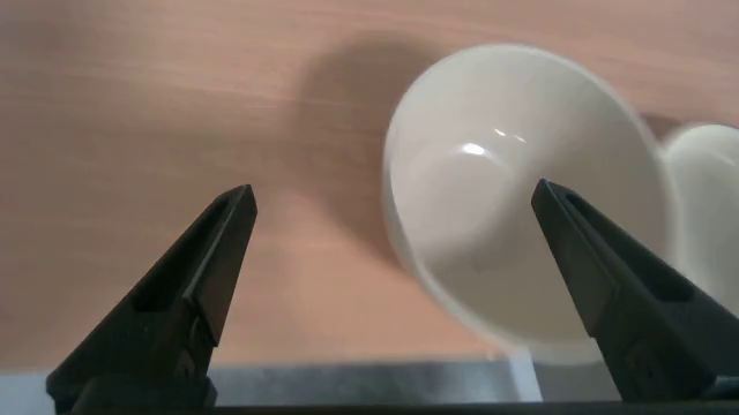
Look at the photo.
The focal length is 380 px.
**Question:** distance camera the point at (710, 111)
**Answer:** About 11.7 in

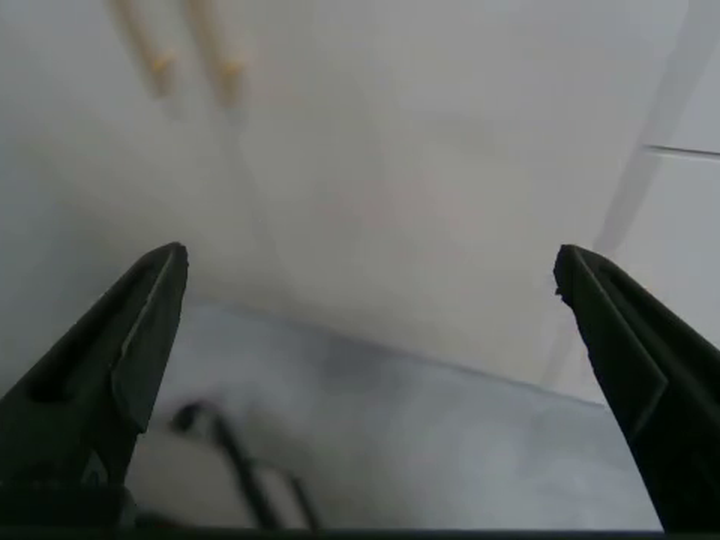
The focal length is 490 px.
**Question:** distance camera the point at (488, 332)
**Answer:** About 28.9 in

